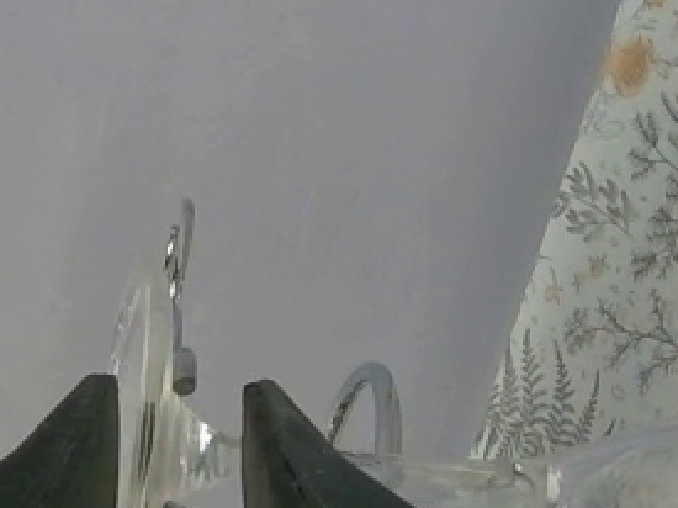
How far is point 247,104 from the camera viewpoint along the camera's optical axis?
1.847ft

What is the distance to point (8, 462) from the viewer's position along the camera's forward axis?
0.101 m

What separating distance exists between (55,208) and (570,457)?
0.312 meters

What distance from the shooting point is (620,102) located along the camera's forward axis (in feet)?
1.691

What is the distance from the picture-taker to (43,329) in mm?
575

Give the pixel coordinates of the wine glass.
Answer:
[154, 336]

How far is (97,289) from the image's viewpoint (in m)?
0.576

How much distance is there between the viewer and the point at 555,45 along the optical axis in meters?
0.594

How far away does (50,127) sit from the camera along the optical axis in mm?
537

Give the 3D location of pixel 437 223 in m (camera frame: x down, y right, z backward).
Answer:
(-0.019, 0.059, -0.615)

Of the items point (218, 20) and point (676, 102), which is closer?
point (676, 102)

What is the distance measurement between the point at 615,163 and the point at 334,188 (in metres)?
0.162

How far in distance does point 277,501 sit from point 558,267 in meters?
0.465

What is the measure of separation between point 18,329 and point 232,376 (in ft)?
0.458

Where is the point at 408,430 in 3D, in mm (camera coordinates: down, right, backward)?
(120, 45, -670)

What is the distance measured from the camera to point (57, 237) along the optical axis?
1.836ft

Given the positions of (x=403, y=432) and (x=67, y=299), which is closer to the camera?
(x=67, y=299)

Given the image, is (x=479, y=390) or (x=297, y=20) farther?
(x=479, y=390)
